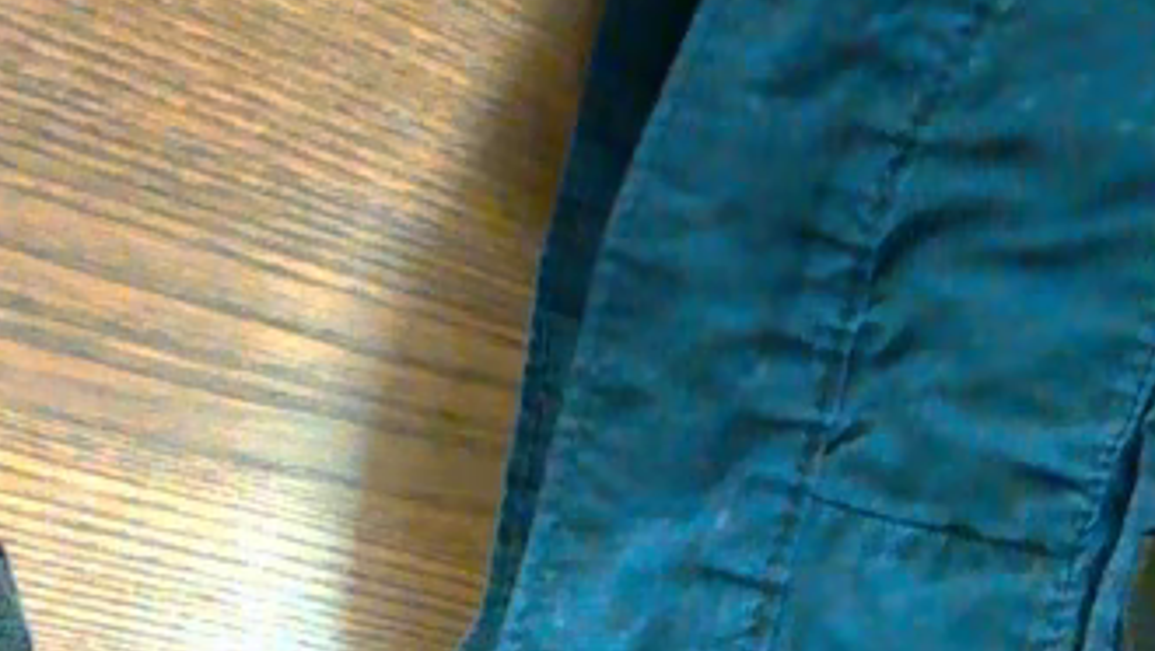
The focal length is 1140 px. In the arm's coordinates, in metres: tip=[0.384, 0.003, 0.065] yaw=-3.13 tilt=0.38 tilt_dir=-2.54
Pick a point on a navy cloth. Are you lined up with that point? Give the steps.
Navy cloth: at (1125, 211)
Going straight down, the gripper lands at: (407, 302)
Gap right in the picture ≈ 0.130 m
Gap up in the picture ≈ 0.004 m
Picture right, in the arm's axes = (cos(yaw), sin(yaw)) = (cos(-3.13), sin(-3.13)) = (-1.000, -0.012)
Picture up, in the arm's axes = (-sin(yaw), cos(yaw)) = (0.012, -1.000)
Move = gap right × picture right + gap up × picture up = 0.130 × (-1.000, -0.012) + 0.004 × (0.012, -1.000) = (-0.130, -0.006) m
Target = tip + move = (0.384, 0.003) + (-0.130, -0.006) = (0.254, -0.003) m
Distance to move = √((-0.130)² + (-0.006)²) = 0.130 m
Lined up (within 0.02 m)? 0.130 ≥ 0.02, so no
